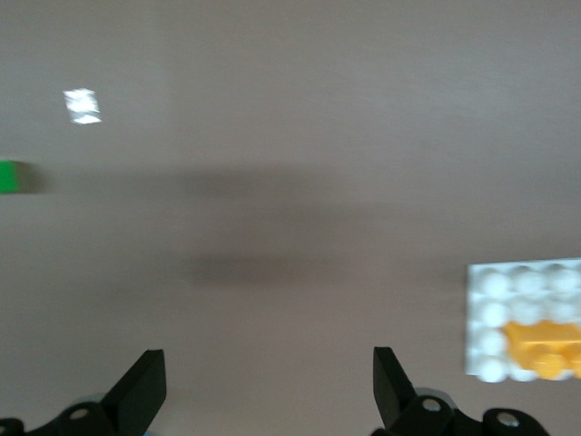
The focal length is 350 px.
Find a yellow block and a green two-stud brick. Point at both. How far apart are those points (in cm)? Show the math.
Yellow block: at (544, 341), depth: about 33.4 cm
Green two-stud brick: at (9, 177), depth: about 35.9 cm
Difference across the image: about 55.7 cm
Depth difference = 35.9 - 33.4 = 2.5 cm
Distance = sqrt(difference across the image^2 + depth difference^2) = sqrt(55.7^2 + 2.5^2) = 55.8 cm
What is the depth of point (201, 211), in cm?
36.0
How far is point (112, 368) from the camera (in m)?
0.41
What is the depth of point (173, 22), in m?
0.32
